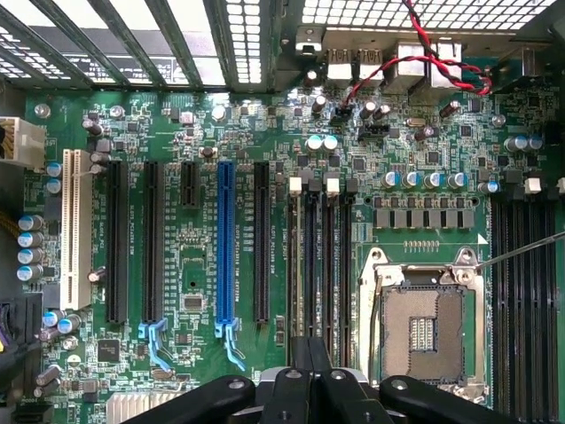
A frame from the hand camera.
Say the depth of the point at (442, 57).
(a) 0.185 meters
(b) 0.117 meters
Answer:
a
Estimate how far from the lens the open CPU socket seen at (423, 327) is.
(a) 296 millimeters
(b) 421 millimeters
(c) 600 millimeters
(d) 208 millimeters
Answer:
d
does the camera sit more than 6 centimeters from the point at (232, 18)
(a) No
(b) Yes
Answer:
b
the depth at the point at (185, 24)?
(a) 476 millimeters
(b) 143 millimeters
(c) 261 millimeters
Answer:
b
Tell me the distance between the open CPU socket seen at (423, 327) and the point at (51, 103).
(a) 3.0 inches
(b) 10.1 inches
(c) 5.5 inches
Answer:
b
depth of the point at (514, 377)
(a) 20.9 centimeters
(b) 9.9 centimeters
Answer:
a
